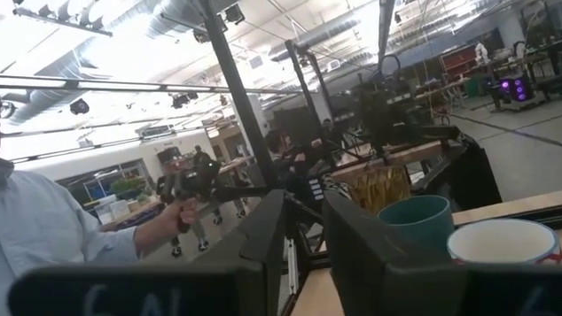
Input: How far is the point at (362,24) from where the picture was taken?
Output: Its depth is about 13.2 feet.
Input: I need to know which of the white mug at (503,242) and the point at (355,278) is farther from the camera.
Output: The farther one is the white mug at (503,242).
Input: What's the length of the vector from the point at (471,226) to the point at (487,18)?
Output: roughly 16.7 feet
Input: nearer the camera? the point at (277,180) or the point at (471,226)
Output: Closer: the point at (471,226)
